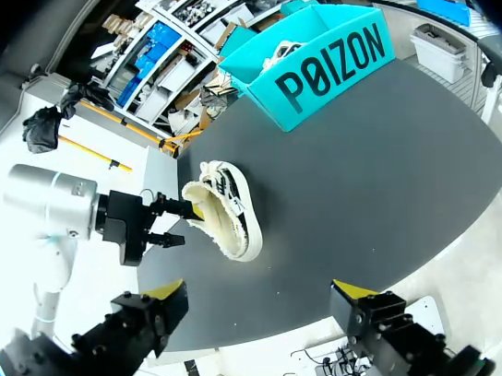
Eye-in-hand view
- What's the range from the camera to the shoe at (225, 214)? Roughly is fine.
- approximately 15 in
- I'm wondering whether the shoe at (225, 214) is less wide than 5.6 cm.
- no
